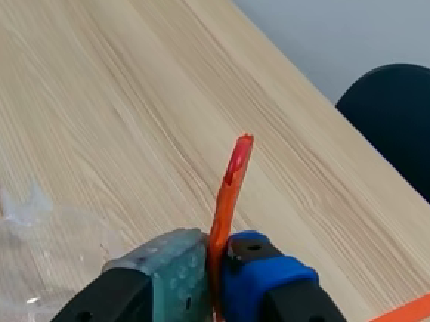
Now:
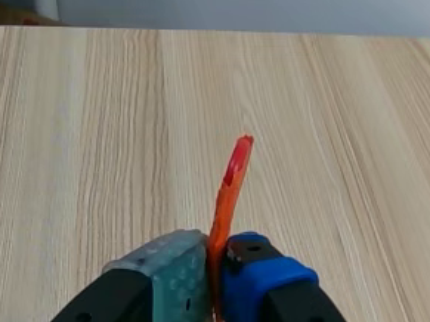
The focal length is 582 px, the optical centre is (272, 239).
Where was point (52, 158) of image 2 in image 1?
out of view
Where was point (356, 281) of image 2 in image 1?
[136, 139]
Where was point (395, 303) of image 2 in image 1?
[169, 148]
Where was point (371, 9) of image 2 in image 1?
out of view
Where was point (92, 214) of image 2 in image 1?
out of view
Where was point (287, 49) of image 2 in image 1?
out of view
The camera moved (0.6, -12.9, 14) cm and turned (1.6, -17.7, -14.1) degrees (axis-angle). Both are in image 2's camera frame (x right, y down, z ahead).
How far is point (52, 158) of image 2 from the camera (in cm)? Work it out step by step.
Match in image 1: out of view, so can't triangulate
Depth by eye ≈ 51.0 cm
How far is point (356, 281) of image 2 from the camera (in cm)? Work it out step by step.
Match in image 1: (136, 139)
Lens distortion: small
With the camera's turn undone = (136, 139) rotated by (-1.6, 17.7, 14.1) degrees = (342, 150)
Shift in y = 150 − 281 = -131 px
Pixels from centre = 150 − 239 = -89 px
Depth = (focal length × move down − pixels from centre × move ahead) ÷ shift = (582 × (-12.9) − (-89) × 14) ÷ (-131) = (-7507.8 − (-1246)) ÷ (-131) = -6261.8 ÷ (-131) = 47.8 cm
